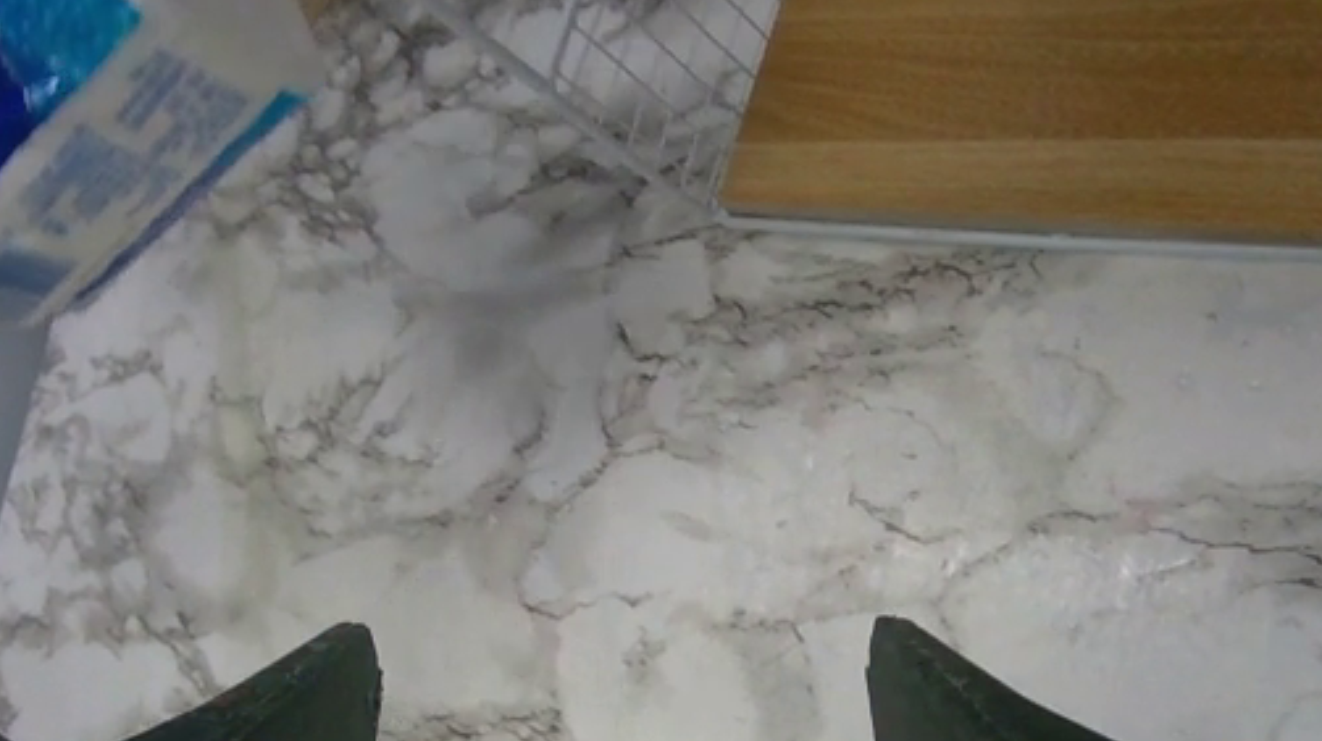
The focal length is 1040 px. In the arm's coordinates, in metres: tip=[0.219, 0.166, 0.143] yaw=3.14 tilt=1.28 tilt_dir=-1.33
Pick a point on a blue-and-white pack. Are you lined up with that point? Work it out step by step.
Blue-and-white pack: pixel (56, 48)
Spot straight below the gripper: (976, 719)
Error right in the picture ≈ -0.119 m
Error up in the picture ≈ 0.140 m
Picture right, in the arm's axes = (cos(yaw), sin(yaw)) = (cos(3.14), sin(3.14)) = (-1.000, 0.002)
Picture up, in the arm's axes = (-sin(yaw), cos(yaw)) = (-0.002, -1.000)
Move = error right · picture right + error up · picture up = -0.119 · (-1.000, 0.002) + 0.140 · (-0.002, -1.000) = (0.119, -0.140) m
New position = tip + move = (0.219, 0.166) + (0.119, -0.140) = (0.338, 0.026) m
Distance to move = √(0.119² + (-0.140)²) = 0.184 m
Lined up (within 0.02 m)? 0.184 ≥ 0.02, so no
